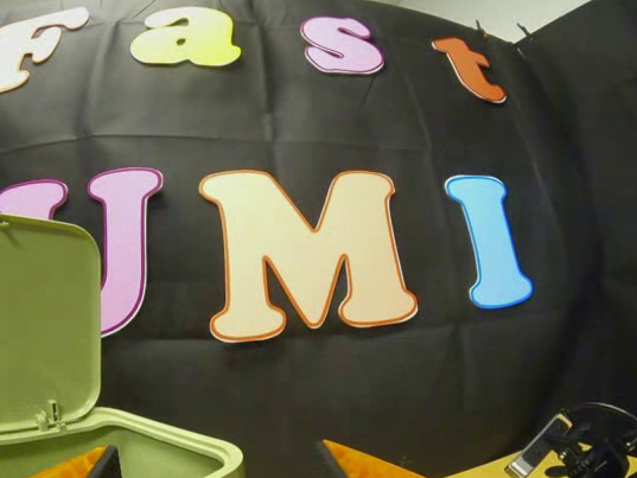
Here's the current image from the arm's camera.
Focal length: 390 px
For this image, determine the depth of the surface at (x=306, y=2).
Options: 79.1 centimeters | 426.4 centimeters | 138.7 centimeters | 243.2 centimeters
79.1 centimeters
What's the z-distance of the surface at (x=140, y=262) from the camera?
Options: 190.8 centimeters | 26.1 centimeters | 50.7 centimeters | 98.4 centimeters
50.7 centimeters
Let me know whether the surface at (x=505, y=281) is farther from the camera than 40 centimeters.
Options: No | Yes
Yes
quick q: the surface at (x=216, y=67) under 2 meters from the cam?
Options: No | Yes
Yes
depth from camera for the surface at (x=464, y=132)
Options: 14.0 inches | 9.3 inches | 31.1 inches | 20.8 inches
31.1 inches
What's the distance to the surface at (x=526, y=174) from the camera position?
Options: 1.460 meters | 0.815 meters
0.815 meters
